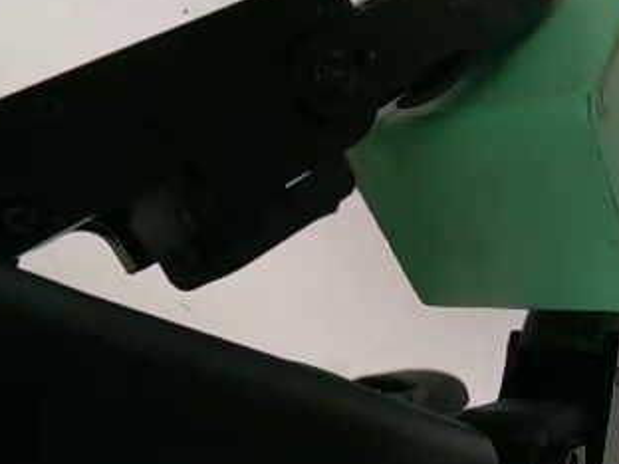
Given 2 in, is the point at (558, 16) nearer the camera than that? no
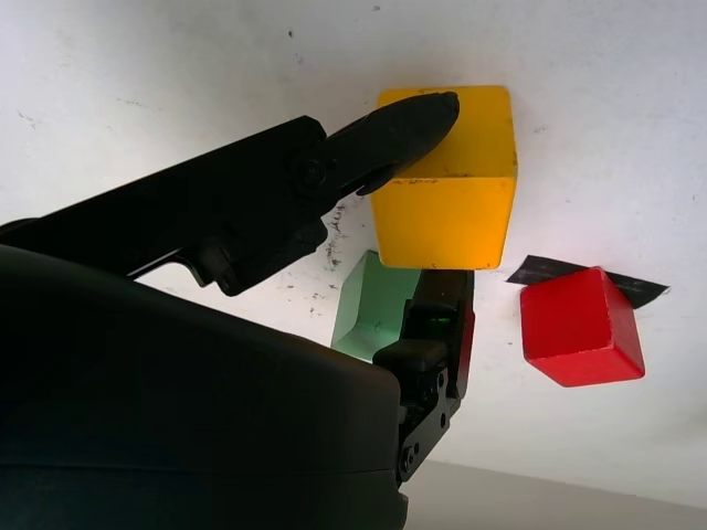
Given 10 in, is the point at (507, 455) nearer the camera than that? no
